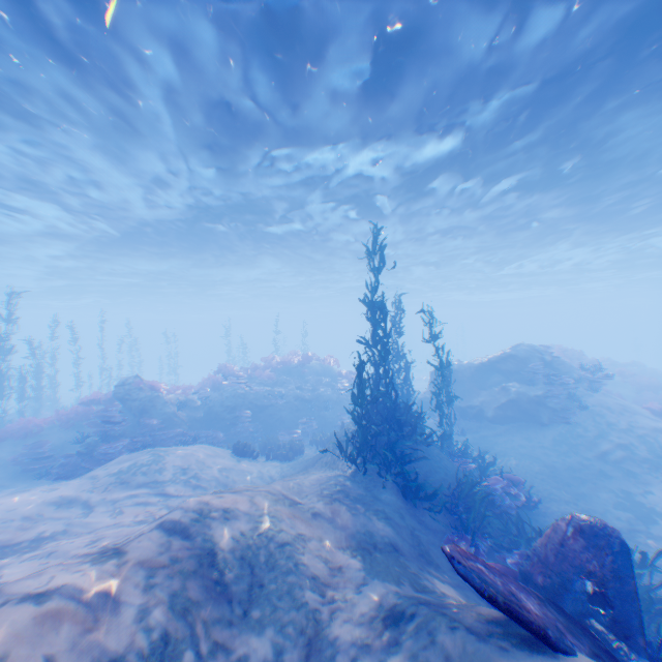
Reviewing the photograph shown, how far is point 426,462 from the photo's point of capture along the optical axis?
9.63 m

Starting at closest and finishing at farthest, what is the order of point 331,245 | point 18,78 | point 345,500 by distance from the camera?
1. point 345,500
2. point 18,78
3. point 331,245

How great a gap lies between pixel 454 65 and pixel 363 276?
2851cm

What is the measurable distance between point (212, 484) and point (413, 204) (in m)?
16.7

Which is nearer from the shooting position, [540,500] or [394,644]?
[394,644]

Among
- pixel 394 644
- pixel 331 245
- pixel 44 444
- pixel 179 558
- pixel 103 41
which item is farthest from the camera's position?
pixel 331 245

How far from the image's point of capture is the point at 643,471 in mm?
12156

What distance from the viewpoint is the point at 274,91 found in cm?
1010

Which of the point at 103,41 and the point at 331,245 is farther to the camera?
the point at 331,245

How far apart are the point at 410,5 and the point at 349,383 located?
1942 centimetres

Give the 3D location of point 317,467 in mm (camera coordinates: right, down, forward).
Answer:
(-389, 3788, 9219)

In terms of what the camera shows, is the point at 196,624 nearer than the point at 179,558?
Yes

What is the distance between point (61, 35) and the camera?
8.13m

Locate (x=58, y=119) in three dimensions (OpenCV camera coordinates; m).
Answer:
(-9.10, -7.06, 11.05)

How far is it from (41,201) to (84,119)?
8.78 meters

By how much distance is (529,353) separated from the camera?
17953 millimetres

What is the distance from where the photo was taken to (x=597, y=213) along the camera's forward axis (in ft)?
67.8

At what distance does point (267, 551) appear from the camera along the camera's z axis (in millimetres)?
4500

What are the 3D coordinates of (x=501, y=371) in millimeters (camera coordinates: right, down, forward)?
(9663, 2320, 18797)

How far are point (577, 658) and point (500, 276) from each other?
42.0 meters

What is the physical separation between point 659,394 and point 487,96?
74.0ft

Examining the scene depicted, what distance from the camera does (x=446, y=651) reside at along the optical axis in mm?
3166

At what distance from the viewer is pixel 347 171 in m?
14.8
